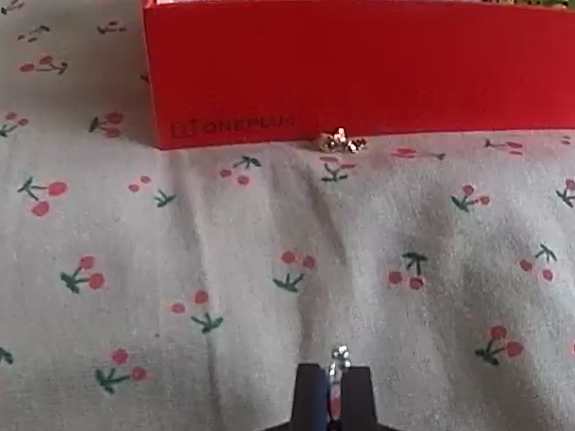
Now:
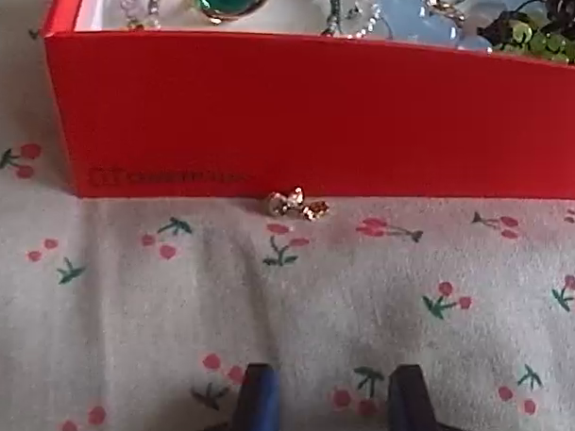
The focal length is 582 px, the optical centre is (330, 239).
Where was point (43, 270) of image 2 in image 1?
[143, 197]
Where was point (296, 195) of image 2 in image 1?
[340, 135]
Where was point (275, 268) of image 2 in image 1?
[331, 183]
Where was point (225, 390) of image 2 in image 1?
[300, 277]
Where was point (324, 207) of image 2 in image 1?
[363, 143]
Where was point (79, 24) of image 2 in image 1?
[161, 5]
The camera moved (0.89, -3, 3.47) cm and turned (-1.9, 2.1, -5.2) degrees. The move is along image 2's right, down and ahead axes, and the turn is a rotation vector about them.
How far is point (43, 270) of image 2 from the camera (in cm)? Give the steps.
In image 1: (143, 197)
Lens distortion: too large to triangulate
Depth ≈ 12.7 cm
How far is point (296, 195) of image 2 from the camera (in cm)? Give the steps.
In image 1: (340, 135)
Lens distortion: small
With the camera's turn undone = (340, 135) rotated by (1.9, -2.1, 5.2) degrees = (329, 115)
Parallax in y = 115 − 195 = -80 px
Pixels from centre = 115 − 239 = -124 px
Depth = (focal length × move down − pixels from centre × move ahead) / parallax = (582 × (-3) − (-124) × 3.47) / (-80) = (-1746 − (-430.28)) / (-80) = -1315.72 / (-80) = 16.4 cm
